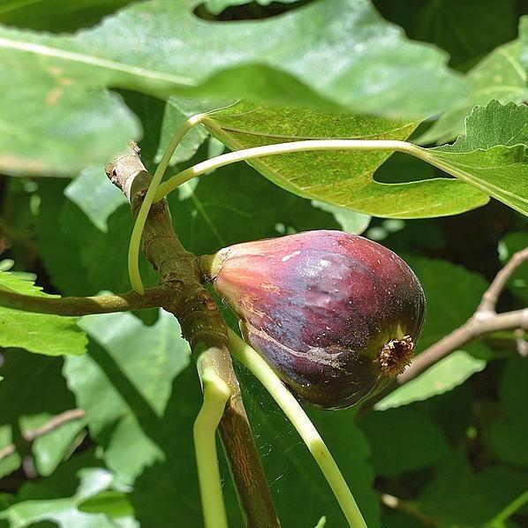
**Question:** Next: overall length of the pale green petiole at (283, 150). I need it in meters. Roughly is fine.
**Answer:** 0.07 m

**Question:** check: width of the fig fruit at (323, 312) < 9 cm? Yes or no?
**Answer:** yes

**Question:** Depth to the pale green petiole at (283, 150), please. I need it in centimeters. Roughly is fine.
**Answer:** 34 cm

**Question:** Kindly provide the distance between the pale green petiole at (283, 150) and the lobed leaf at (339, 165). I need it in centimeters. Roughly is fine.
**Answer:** 4 cm

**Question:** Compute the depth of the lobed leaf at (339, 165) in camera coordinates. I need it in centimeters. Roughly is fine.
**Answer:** 37 cm

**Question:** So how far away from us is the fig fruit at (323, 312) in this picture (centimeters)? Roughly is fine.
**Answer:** 33 cm

